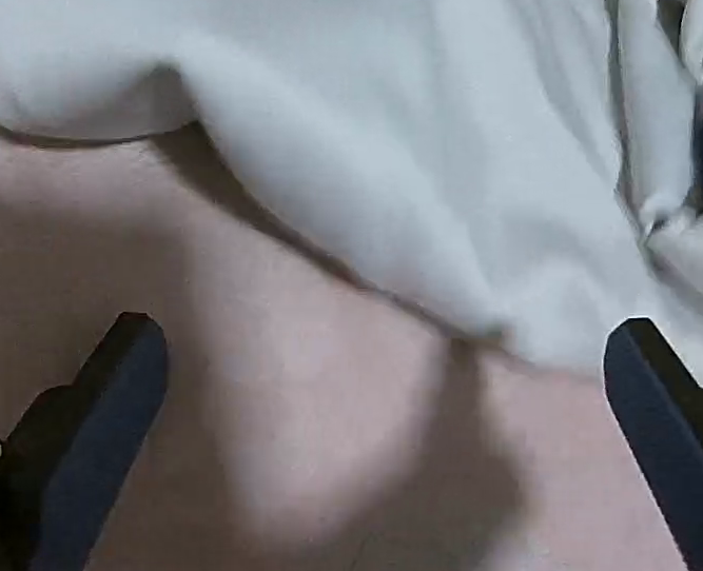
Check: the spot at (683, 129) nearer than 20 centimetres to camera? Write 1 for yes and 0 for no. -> 0
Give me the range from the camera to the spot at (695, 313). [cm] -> 20.7 centimetres
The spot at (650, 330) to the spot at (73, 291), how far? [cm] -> 10.4 centimetres
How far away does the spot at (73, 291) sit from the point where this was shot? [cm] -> 11.5 centimetres
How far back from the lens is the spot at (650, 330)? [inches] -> 4.1 inches
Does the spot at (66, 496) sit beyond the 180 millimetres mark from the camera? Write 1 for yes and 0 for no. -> 0
